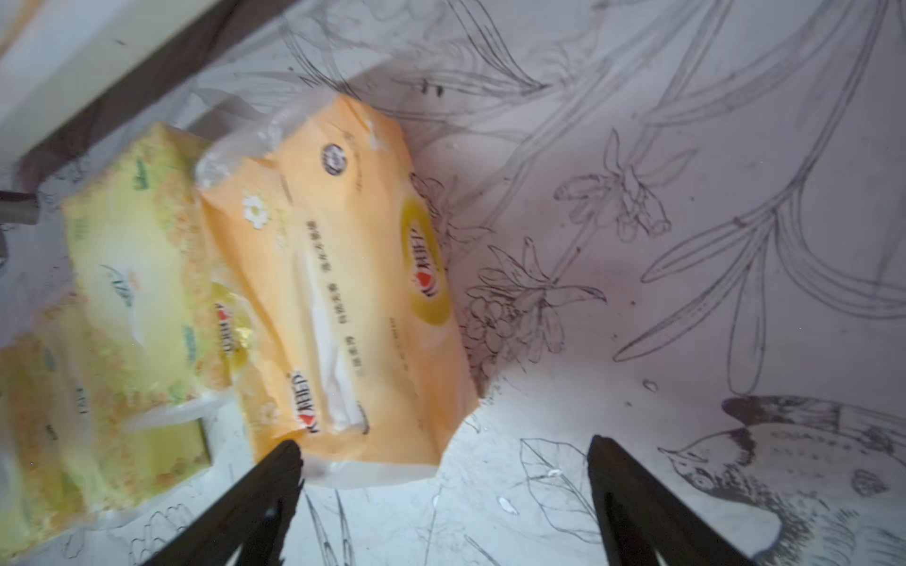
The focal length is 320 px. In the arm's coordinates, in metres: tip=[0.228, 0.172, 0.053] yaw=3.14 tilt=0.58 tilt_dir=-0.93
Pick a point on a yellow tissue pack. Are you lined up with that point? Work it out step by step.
Yellow tissue pack: pixel (133, 232)
Going straight down, the gripper lands at: (481, 409)
Offset right in the image: about -0.173 m
Offset up in the image: about 0.070 m
Image right, in the arm's axes = (cos(yaw), sin(yaw)) = (cos(3.14), sin(3.14)) = (-1.000, 0.002)
Image up, in the arm's axes = (-sin(yaw), cos(yaw)) = (-0.002, -1.000)
Move = offset right * image right + offset up * image up = -0.173 * (-1.000, 0.002) + 0.070 * (-0.002, -1.000) = (0.173, -0.070) m
New position = tip + move = (0.228, 0.172) + (0.173, -0.070) = (0.401, 0.102) m
Distance to move = sqrt(0.173^2 + (-0.070)^2) = 0.187 m
Lined up (within 0.02 m)? 0.187 >= 0.02, so no
